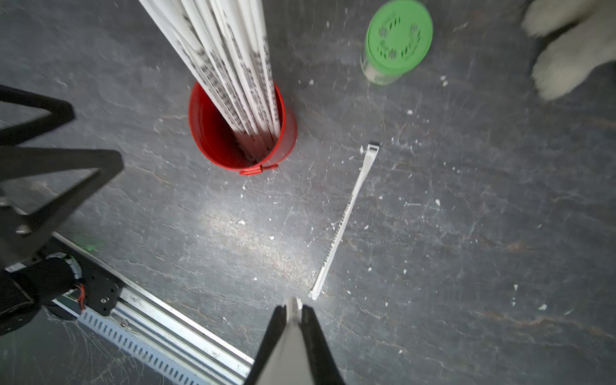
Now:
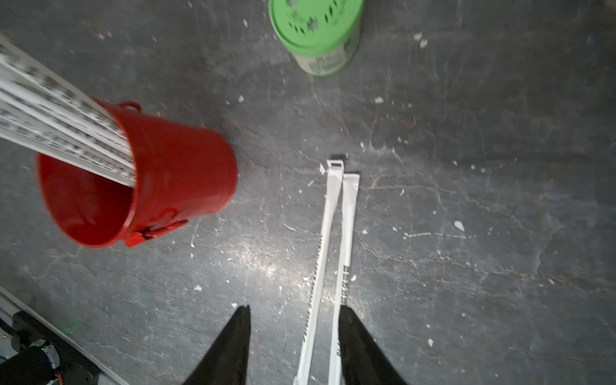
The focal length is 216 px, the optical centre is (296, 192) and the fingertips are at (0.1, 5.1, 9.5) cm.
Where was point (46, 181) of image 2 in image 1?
[195, 110]
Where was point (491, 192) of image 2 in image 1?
[459, 185]
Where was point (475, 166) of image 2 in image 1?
[455, 168]
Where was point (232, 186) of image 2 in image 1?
[291, 147]
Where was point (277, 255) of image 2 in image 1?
[315, 205]
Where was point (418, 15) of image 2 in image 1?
[446, 64]
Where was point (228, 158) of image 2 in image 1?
[295, 126]
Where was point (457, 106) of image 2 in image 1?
[454, 129]
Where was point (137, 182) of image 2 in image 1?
[280, 134]
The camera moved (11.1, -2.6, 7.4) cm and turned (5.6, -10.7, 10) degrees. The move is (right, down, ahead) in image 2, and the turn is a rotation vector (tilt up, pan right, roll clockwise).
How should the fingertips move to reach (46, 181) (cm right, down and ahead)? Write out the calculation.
Match in image 1: (195, 110)
Lens distortion: small
With the camera's turn undone = (195, 110) rotated by (-5.6, 10.7, -10) degrees = (233, 151)
Disparity in x = 233 − 46 = 187 px
Pixels from centre = 233 − 296 = -63 px
Depth = (focal length × move right − pixels from centre × move ahead) ÷ disparity = (216 × 11.1 − (-63) × 7.4) ÷ 187 = (2397.6 − (-466.2)) ÷ 187 = 2863.8 ÷ 187 = 15.3 cm
Right of the camera = (x − centre x) × depth ÷ focal length = (46 − 296) × 15.3 ÷ 216 = -17.7 cm
Down from the camera = (y − centre y) × depth ÷ focal length = (181 − 192) × 15.3 ÷ 216 = -0.8 cm
Offset = (right, down, depth) − fingertips = (-17.7, -0.8, 15.3) − (0.1, 5.1, 9.5) = (-17.8, -5.9, 5.8) cm
Would closing now pinch that exact spot? no
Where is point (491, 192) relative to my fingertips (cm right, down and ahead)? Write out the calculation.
Match in image 1: (459, 185)
Lens distortion: small
With the camera's turn undone = (459, 185) rotated by (-5.6, 10.7, -10) degrees = (530, 170)
Disparity in x = 530 − 491 = 39 px
Pixels from centre = 530 − 296 = 234 px
Depth = (focal length × move right − pixels from centre × move ahead) ÷ disparity = (216 × 11.1 − 234 × 7.4) ÷ 39 = (2397.6 − 1731.6) ÷ 39 = 666 ÷ 39 = 17.1 cm
Right of the camera = (x − centre x) × depth ÷ focal length = (491 − 296) × 17.1 ÷ 216 = 15.4 cm
Down from the camera = (y − centre y) × depth ÷ focal length = (192 − 192) × 17.1 ÷ 216 = 0.0 cm
Offset = (right, down, depth) − fingertips = (15.4, 0.0, 17.1) − (0.1, 5.1, 9.5) = (15.3, -5.1, 7.6) cm
Would closing now pinch that exact spot? no
